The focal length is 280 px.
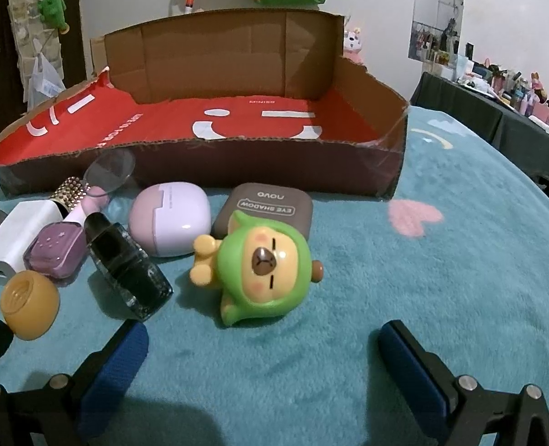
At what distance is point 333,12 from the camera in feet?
3.36

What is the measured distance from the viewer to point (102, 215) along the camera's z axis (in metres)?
0.14

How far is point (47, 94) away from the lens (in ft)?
2.61

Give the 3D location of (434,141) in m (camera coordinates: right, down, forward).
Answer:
(0.208, -0.109, 0.310)

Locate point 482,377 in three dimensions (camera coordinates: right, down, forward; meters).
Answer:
(0.096, 0.067, 0.085)

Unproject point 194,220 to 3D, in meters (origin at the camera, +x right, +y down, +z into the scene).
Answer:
(-0.039, -0.002, 0.134)

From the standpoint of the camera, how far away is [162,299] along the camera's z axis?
109 millimetres

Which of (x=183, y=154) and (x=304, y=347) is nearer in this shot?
(x=304, y=347)

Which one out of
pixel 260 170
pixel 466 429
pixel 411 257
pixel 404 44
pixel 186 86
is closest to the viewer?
pixel 466 429

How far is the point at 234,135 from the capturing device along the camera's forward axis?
260 mm

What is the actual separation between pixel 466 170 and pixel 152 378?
326 mm

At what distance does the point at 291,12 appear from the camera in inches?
11.84

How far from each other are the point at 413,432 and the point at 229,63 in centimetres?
43.3

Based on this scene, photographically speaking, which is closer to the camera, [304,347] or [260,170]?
[304,347]

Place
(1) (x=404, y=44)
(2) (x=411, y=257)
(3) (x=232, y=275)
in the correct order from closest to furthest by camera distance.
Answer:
1. (3) (x=232, y=275)
2. (2) (x=411, y=257)
3. (1) (x=404, y=44)

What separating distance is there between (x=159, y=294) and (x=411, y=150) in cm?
28.1

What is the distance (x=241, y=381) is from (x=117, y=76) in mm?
463

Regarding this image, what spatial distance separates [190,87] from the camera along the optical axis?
0.37 metres

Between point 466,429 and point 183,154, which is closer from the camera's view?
point 466,429

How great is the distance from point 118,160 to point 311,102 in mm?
299

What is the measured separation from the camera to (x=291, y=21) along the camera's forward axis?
1.015ft

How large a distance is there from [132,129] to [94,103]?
0.376ft

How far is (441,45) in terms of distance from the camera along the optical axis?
2748 millimetres
